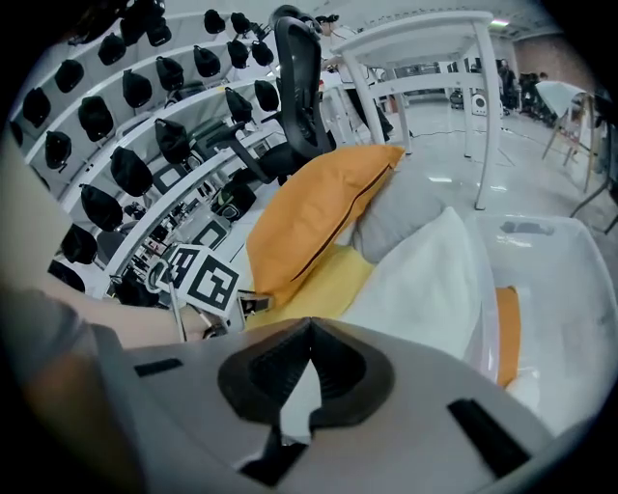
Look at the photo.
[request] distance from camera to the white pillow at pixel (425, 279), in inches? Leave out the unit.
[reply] 8.3
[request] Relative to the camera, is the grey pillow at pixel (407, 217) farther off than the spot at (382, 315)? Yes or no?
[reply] Yes.
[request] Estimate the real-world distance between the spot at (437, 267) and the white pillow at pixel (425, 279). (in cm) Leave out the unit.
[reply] 3.1
